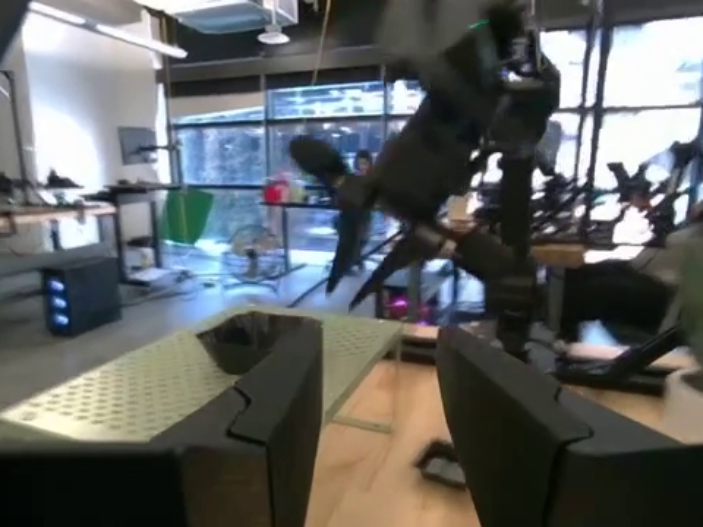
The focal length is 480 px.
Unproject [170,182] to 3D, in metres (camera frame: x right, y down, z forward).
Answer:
(-1.778, -0.798, 4.616)

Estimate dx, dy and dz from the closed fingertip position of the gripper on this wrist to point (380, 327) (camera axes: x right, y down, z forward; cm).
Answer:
(2.4, 5.0, 41.7)

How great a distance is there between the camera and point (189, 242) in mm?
4808

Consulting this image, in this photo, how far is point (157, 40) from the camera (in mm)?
4821

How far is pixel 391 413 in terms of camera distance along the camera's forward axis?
1.982 feet

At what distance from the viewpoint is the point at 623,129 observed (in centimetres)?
376.1

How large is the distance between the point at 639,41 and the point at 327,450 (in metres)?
4.249

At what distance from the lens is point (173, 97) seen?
16.545 ft

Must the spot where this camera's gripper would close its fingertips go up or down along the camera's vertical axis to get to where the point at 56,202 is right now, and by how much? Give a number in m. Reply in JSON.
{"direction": "up", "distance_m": 0.493}

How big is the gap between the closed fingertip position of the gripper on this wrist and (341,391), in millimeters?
278

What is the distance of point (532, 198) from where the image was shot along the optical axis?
0.634 m

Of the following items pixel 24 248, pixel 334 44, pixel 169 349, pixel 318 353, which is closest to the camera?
pixel 318 353

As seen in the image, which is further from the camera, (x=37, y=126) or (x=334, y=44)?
(x=334, y=44)

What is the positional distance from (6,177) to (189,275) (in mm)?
1629

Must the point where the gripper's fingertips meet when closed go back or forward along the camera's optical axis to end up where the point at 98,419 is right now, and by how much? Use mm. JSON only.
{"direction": "forward", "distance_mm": 217}

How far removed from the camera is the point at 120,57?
178.43 inches

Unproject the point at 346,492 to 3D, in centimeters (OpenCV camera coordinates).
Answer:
(-0.5, 22.2, 45.6)

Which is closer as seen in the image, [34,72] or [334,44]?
[34,72]

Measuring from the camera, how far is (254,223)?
4833 millimetres

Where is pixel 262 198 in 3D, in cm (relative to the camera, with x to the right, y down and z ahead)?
(-86.3, -63.2, 460.2)

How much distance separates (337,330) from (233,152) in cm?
468.6

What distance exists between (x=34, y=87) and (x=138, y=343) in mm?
2420

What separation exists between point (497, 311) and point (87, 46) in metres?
4.839

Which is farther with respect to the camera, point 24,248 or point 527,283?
point 24,248

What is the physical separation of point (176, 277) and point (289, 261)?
1.057 meters

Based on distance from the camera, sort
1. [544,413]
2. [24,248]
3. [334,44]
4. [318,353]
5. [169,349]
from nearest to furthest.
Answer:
[544,413] < [318,353] < [169,349] < [24,248] < [334,44]

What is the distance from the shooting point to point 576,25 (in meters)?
3.514
